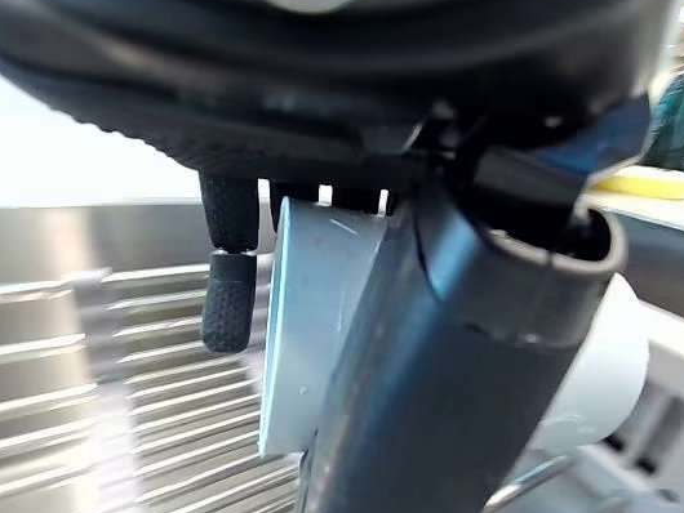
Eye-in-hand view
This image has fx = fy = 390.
**Depth ordering question: pixel (x=612, y=362) in front of pixel (x=533, y=204) relative to the camera?**
No.

**So which is further, pixel (x=416, y=418) or pixel (x=223, y=308)?**
Pixel (x=223, y=308).

**How far away from the viewer does pixel (x=585, y=169) sit, in centimetres?**
5cm.

**how far away is pixel (x=336, y=148) from the camera in this shot
Report lengths in centimetres.**
6cm.

**What depth would a depth sensor at the camera report for pixel (x=383, y=59), in centimetres?**
5cm.

